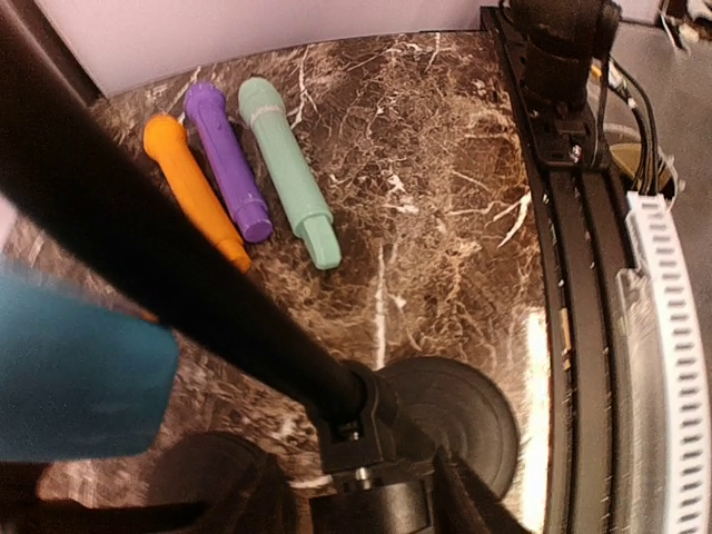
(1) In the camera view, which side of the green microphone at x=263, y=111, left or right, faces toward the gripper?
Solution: right
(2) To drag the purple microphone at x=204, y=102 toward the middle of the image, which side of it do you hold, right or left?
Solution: right
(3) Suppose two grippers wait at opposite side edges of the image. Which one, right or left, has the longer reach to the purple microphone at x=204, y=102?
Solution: right
